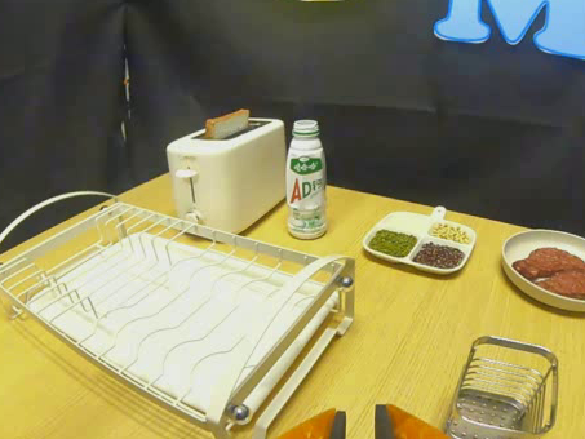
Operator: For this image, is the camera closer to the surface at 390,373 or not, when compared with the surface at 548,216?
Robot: yep
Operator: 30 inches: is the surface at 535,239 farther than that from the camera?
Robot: nope
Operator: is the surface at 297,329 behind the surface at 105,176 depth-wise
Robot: nope
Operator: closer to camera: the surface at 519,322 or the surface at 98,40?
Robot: the surface at 519,322
